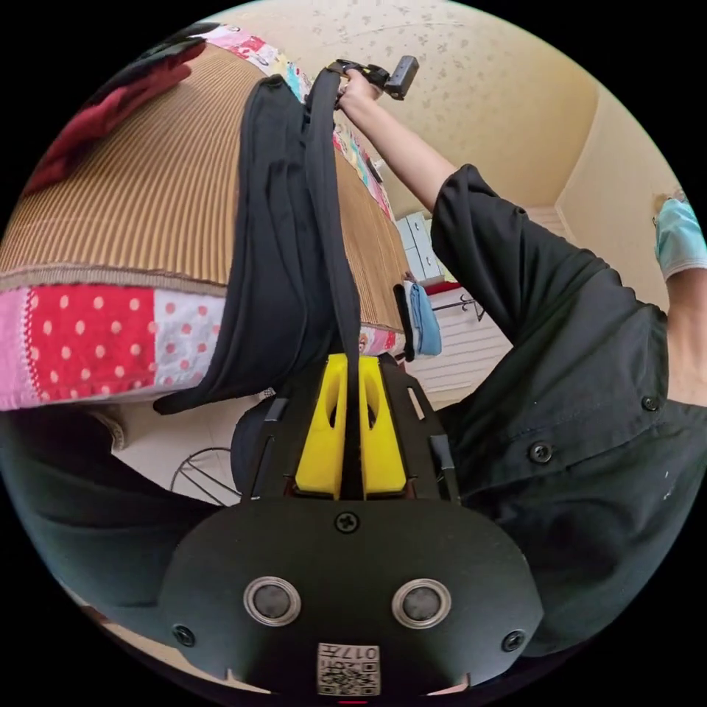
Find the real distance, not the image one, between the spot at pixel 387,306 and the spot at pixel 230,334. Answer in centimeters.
About 65 cm.
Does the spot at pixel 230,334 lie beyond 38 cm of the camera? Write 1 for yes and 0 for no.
0
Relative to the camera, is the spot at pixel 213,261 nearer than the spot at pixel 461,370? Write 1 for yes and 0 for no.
1
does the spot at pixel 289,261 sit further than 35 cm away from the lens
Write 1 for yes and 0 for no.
0
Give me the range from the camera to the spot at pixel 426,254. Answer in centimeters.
About 231 cm.
